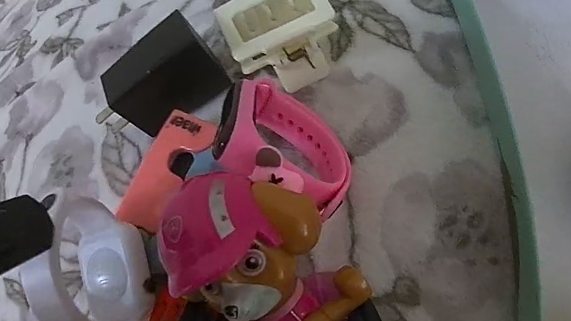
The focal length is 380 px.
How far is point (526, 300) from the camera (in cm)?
10.5
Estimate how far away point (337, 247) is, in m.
0.146
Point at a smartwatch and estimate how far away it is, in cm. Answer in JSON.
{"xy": [253, 104], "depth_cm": 13.0}
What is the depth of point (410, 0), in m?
0.171
